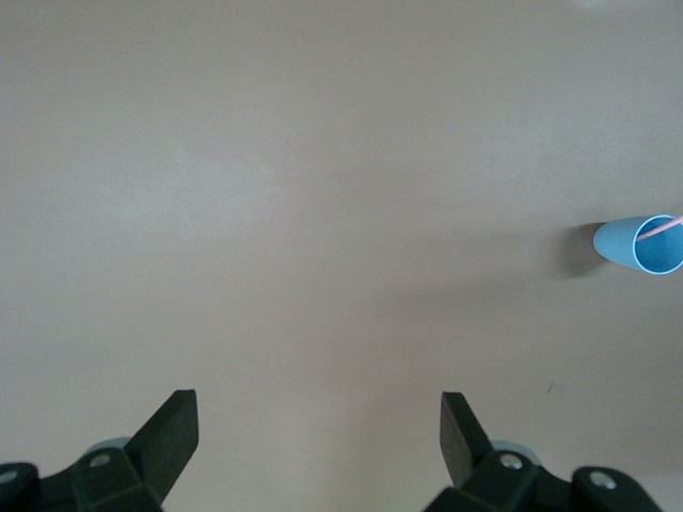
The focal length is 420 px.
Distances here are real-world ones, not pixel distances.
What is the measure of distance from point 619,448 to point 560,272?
31.4 centimetres

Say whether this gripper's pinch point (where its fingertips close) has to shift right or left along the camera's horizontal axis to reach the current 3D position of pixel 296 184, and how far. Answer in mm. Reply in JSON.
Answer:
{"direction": "left", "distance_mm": 62}

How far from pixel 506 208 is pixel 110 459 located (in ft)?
2.011

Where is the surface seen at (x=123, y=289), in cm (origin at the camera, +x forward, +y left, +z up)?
(62.5, 33.7, -4.4)

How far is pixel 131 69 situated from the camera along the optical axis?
58.9 cm

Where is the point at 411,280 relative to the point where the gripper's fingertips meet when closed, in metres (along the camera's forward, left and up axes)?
(0.468, -0.112, 0.033)

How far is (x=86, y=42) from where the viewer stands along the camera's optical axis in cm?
58.3

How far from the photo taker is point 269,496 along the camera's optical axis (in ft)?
2.191

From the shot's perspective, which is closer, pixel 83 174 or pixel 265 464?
pixel 83 174

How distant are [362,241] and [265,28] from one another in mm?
336

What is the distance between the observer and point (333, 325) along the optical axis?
0.638 m

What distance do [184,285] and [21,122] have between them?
0.328 metres

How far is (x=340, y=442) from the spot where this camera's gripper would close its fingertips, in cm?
54.5

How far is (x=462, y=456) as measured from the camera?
4.77 inches

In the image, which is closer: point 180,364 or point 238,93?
point 238,93

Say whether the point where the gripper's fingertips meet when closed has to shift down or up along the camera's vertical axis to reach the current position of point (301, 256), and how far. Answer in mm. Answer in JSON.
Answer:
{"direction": "up", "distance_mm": 68}

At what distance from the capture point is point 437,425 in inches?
25.99

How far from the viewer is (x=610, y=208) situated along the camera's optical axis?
62.6cm

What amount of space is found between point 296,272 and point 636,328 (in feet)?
1.782

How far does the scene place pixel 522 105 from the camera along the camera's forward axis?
1.988ft

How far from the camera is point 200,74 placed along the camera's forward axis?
1.941ft

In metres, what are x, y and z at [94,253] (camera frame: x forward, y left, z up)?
(0.618, 0.377, 0.011)

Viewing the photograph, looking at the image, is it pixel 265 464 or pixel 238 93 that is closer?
pixel 238 93

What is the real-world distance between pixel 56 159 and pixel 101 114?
0.313 ft

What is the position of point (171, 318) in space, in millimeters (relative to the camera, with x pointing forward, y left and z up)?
(631, 266, -89)
